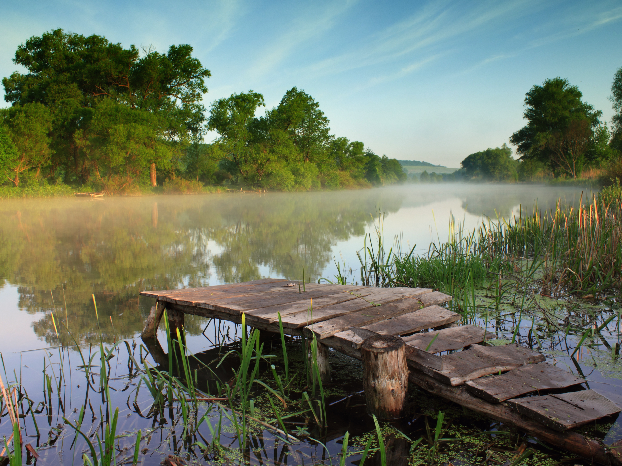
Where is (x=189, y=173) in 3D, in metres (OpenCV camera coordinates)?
(-11.02, -5.43, 37.04)

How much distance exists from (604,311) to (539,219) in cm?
348

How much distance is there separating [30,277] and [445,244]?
241 inches

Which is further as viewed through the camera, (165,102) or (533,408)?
(165,102)

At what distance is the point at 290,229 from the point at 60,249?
553 centimetres

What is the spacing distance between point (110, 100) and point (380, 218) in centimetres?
2695

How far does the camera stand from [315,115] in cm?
4384

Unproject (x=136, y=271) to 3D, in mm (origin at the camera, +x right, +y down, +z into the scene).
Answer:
(-2827, 620, 6600)

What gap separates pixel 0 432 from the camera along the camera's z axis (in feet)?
7.30

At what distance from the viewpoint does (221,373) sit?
3.05 metres

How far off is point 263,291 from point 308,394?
138 centimetres

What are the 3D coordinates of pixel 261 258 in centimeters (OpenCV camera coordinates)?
(-92, 47, 759)

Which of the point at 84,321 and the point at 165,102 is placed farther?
the point at 165,102

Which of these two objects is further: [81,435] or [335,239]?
[335,239]

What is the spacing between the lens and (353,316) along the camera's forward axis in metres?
2.84

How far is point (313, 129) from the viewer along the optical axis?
44126 mm

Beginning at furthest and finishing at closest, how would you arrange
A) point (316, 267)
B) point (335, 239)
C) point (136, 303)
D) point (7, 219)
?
point (7, 219)
point (335, 239)
point (316, 267)
point (136, 303)

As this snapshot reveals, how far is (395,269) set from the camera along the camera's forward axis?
18.0 feet

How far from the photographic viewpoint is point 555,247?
501 cm

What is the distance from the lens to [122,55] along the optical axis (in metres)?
30.9

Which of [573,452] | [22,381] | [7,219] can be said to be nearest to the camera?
[573,452]

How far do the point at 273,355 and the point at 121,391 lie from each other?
1089 millimetres

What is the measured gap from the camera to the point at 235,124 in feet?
119
